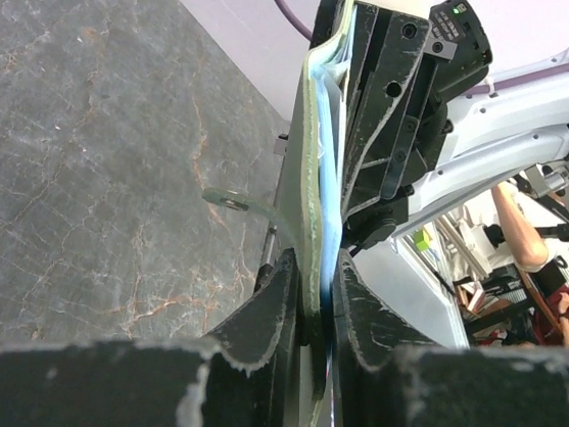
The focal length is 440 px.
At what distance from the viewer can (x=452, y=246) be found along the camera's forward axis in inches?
55.03

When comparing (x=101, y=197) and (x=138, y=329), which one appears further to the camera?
(x=101, y=197)

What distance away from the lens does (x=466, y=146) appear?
393 millimetres

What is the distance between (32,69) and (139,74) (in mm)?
127

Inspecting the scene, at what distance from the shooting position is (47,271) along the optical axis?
0.920 ft

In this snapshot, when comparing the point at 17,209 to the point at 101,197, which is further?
the point at 101,197

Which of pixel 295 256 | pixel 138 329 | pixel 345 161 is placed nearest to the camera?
pixel 295 256

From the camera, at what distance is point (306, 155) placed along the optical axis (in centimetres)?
12.1

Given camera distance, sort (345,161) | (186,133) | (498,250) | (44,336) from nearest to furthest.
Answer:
(345,161) → (44,336) → (186,133) → (498,250)

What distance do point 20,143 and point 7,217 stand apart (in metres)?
0.061

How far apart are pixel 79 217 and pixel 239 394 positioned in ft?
1.005

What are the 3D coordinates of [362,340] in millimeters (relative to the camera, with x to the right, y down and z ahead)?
(13, 21, 74)

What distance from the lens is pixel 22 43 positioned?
360 mm

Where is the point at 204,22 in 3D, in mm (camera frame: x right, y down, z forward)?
(-123, -298, 692)

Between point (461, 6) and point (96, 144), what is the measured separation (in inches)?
11.66

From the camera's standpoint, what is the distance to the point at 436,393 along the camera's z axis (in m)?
0.031

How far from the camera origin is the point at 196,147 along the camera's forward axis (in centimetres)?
48.3

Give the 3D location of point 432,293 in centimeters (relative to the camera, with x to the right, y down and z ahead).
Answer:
(30.9, 16.7, 89.9)

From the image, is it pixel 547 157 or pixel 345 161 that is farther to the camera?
pixel 547 157

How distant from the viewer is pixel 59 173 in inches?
12.77

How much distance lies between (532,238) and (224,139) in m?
1.108

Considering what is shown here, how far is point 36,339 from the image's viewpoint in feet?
0.837

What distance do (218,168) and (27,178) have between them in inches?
8.53
